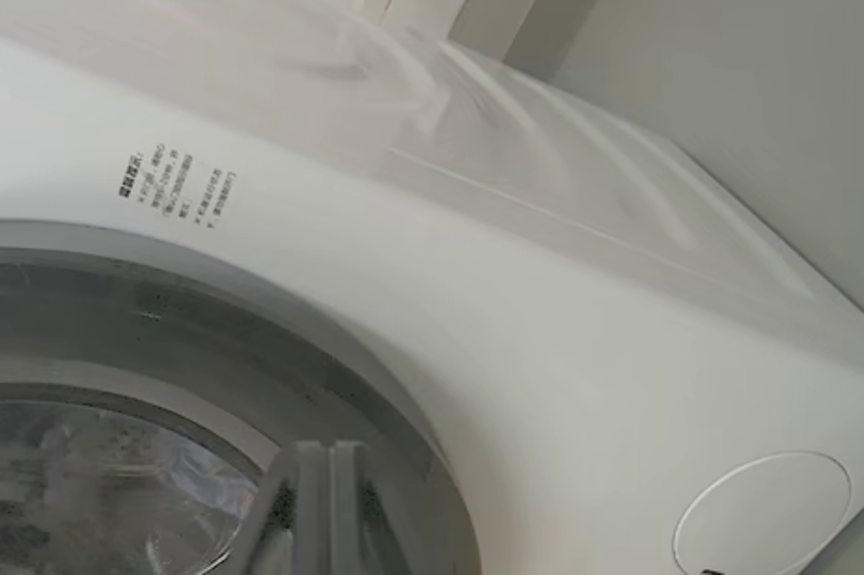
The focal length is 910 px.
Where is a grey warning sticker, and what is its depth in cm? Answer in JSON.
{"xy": [176, 180], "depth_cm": 38.7}
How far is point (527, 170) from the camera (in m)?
0.506
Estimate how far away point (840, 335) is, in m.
0.494
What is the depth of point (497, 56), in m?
1.024
